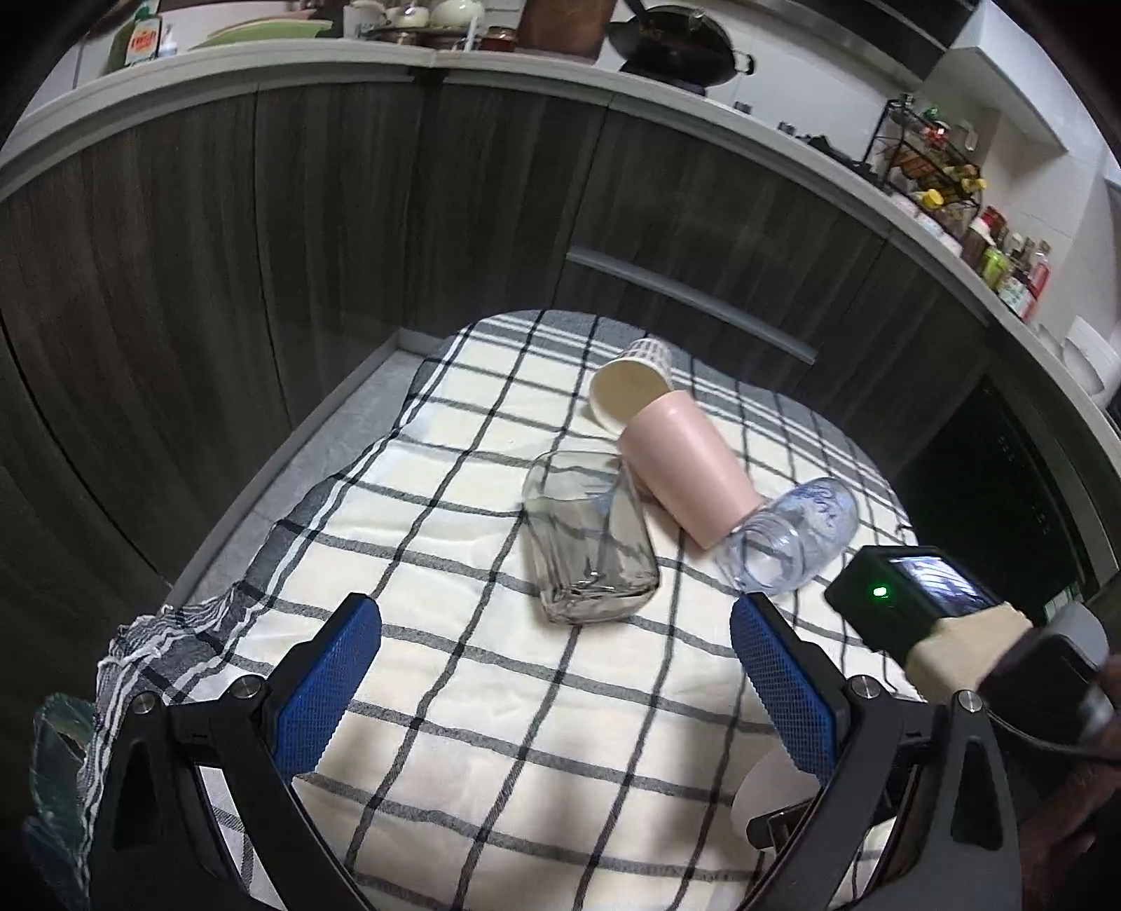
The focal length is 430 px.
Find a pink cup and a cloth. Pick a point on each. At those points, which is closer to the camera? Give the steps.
Pink cup: at (671, 444), depth: about 30.1 cm
Cloth: at (508, 760), depth: about 19.2 cm
Depths: 19.2 < 30.1
Closer: cloth
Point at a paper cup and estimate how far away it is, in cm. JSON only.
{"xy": [636, 378], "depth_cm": 34.5}
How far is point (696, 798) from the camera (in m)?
0.193
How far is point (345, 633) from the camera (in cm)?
8.7
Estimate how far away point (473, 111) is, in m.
0.619
